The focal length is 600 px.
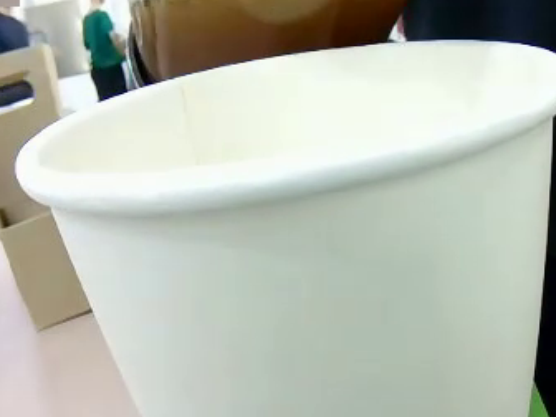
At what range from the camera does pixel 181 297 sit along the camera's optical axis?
6.6 cm

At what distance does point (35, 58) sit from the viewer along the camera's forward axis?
19.39 inches

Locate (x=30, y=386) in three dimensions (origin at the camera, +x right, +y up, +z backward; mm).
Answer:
(-176, -123, -389)

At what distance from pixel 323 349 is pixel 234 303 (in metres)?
0.01

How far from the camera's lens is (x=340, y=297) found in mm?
63

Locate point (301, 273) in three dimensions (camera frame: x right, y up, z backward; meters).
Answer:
(0.002, -0.007, -0.062)

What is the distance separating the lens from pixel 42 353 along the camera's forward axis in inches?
17.06

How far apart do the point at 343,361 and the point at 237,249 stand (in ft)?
0.06

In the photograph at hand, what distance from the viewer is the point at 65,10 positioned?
559.3 centimetres

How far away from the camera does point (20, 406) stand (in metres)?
0.36

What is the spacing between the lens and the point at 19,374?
40.7cm

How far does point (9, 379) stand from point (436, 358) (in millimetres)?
411

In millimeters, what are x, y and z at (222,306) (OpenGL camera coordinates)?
(-6, -11, -65)

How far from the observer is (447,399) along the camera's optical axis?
72 millimetres

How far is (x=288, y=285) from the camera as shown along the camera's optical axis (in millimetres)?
62
